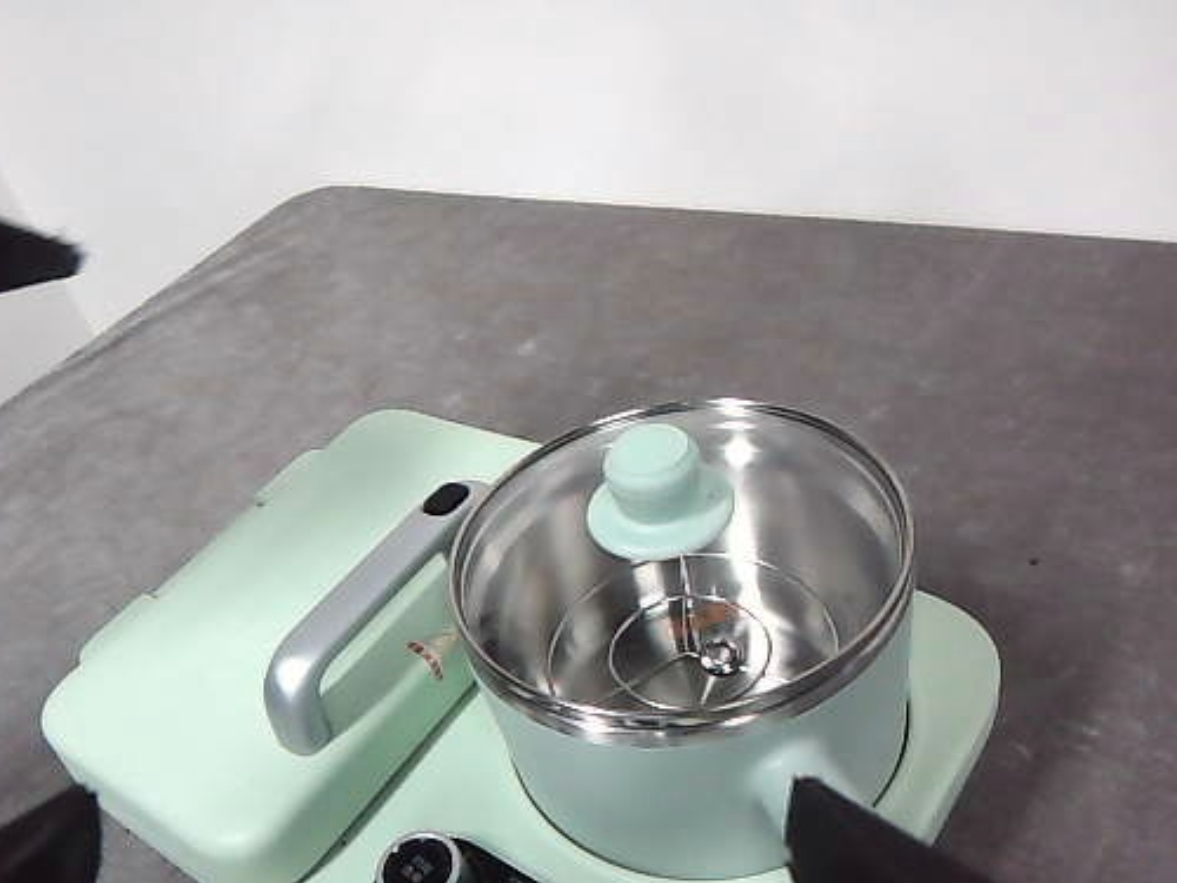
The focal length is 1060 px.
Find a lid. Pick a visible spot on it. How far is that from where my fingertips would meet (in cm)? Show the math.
Where the fingertips would meet: at (450, 816), depth ≈ 12.3 cm
Lid: at (672, 611), depth ≈ 38.9 cm
Forward = object depth − fingertip depth = 38.9 − 12.3 = 26.6 cm
Right of the fingertips ≈ 8.3 cm
Down from the fingertips ≈ -1.2 cm
Total distance = √(forward² + right² + down²) = √(26.6² + 8.3² + (-1.2)²) = 27.9 cm
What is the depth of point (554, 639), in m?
0.392
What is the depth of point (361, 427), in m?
0.576
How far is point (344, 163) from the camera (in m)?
1.042
